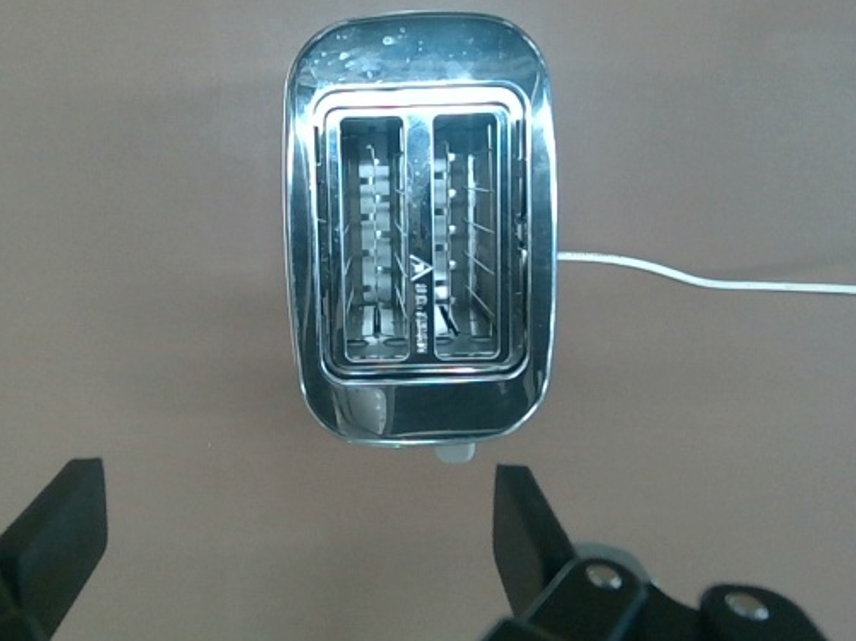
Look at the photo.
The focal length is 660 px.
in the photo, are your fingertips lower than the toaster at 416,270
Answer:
Yes.
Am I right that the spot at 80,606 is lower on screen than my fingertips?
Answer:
Yes.
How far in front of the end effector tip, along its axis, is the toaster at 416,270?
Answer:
8.6 inches.
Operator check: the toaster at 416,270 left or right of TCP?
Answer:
My answer: right.
